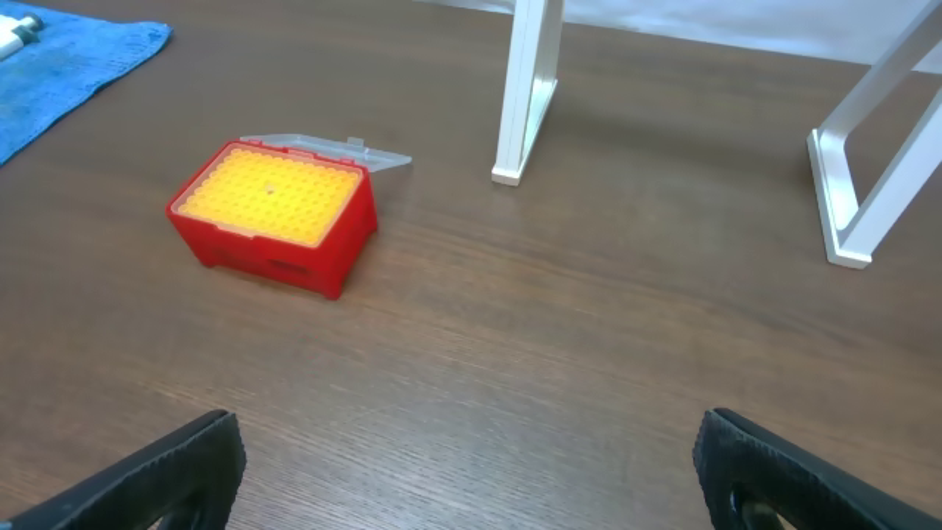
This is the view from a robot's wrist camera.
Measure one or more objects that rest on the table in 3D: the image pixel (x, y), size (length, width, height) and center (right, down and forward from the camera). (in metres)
red pipette tip box: [300, 218]; [0.124, 0.089, 0.059]; [-0.141, -0.033, 0.363] m

